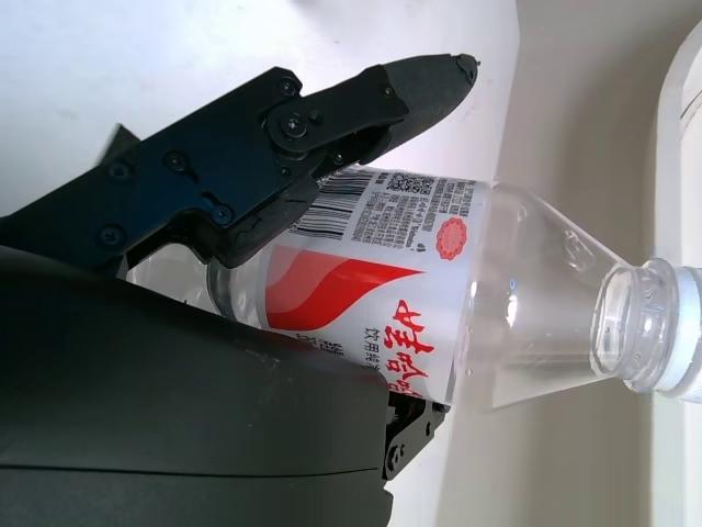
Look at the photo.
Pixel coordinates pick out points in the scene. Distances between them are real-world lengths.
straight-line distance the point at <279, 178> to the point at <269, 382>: 3.6 centimetres
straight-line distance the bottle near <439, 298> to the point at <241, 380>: 4.5 centimetres
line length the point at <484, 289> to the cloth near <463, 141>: not visible
